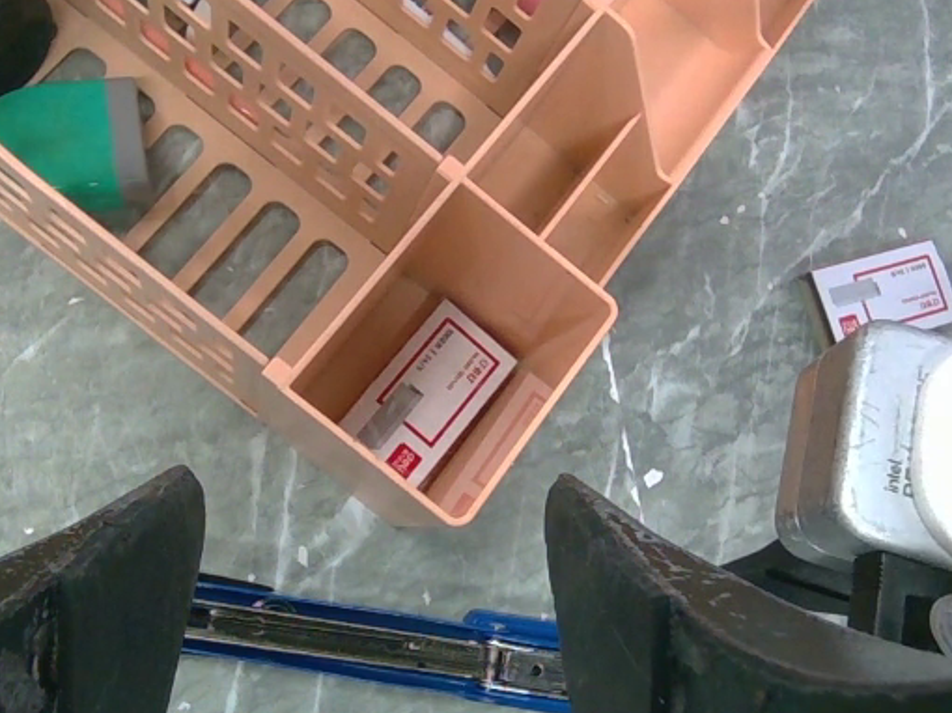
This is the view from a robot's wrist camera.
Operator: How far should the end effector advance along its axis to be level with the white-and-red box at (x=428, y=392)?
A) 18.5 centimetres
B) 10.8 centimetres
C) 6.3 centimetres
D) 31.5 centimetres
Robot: B) 10.8 centimetres
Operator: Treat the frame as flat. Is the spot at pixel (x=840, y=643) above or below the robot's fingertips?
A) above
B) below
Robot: B) below
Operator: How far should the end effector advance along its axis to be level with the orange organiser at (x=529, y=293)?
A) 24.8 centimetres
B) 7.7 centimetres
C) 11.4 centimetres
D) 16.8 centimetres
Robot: C) 11.4 centimetres
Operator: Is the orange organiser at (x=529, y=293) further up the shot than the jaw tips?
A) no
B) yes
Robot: B) yes
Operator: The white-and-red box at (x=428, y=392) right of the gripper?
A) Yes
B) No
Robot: A) Yes
